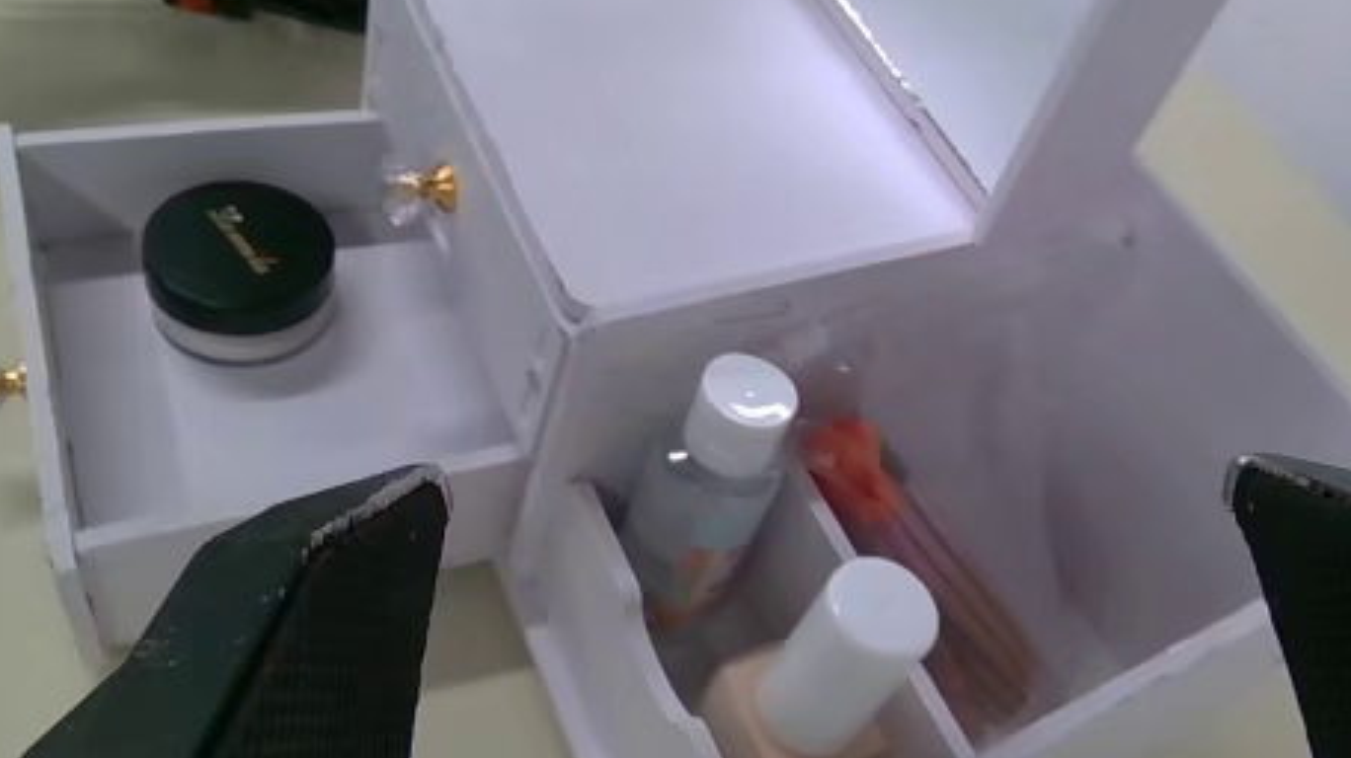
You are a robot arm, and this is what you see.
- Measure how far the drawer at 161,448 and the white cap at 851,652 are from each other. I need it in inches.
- around 8.8 inches
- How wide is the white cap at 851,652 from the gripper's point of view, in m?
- around 0.024 metres
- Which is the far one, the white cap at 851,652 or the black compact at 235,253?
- the black compact
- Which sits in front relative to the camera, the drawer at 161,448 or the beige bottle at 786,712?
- the beige bottle
